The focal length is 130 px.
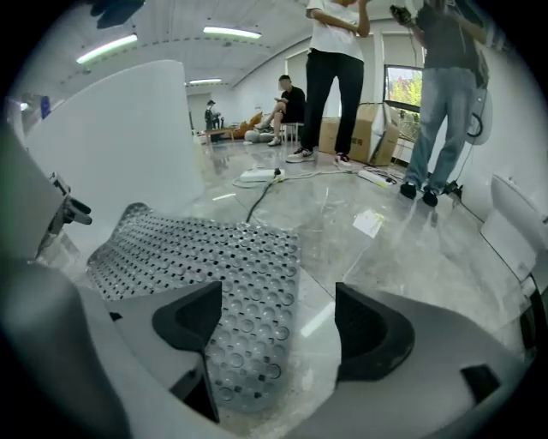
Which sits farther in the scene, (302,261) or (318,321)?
(302,261)

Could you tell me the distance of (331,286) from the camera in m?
0.22

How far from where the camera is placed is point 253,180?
2.097ft

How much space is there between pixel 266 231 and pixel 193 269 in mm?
199

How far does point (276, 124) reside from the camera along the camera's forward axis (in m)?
1.86

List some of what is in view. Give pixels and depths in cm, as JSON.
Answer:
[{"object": "mat", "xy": [197, 257], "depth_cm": 26.6}, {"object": "power strip", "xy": [261, 175], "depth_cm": 63.0}]

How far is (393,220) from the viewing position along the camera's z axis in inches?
14.97

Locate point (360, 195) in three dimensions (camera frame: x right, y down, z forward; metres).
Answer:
(0.403, -0.118, 0.538)

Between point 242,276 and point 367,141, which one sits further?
point 367,141

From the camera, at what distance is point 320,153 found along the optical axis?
1496 millimetres

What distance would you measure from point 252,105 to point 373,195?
222.47 inches

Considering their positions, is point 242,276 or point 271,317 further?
point 242,276

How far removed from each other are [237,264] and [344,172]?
892 millimetres

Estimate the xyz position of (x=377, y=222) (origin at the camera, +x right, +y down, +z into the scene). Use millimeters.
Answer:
(348, 8, 374)

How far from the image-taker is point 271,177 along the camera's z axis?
62.6 centimetres

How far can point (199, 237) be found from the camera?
31.7 centimetres

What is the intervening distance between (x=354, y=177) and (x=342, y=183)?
0.20m

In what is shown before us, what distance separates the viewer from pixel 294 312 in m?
0.19
